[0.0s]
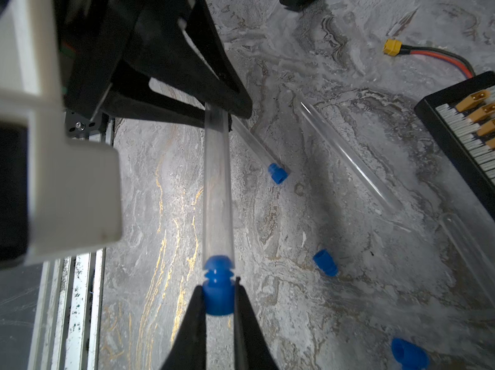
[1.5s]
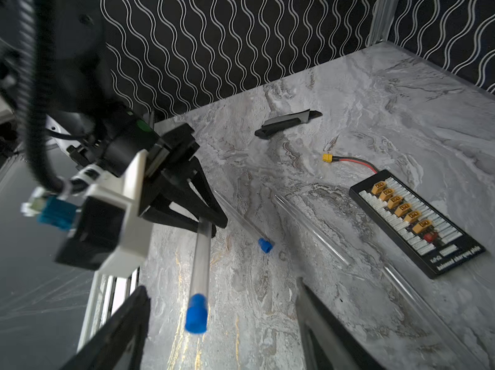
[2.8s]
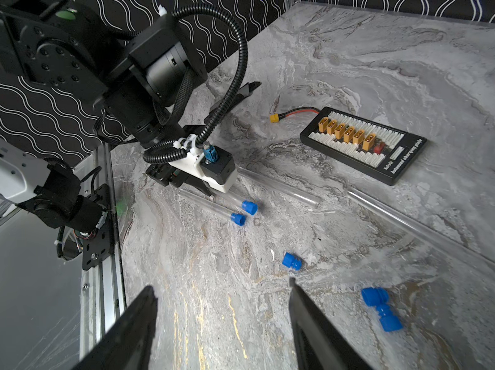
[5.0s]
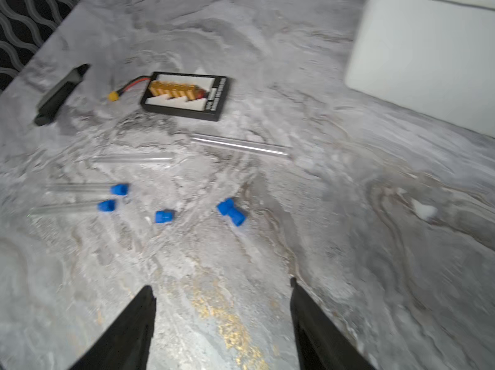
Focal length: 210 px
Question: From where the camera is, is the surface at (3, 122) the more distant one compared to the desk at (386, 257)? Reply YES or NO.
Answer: YES

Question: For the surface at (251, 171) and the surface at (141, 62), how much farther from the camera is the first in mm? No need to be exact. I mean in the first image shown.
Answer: 171 mm

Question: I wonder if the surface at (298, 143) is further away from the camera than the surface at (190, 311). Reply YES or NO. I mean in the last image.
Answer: YES

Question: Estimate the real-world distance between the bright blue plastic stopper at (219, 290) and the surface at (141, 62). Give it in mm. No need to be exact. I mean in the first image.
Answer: 95 mm

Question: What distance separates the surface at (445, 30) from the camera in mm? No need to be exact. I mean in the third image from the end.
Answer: 523 mm

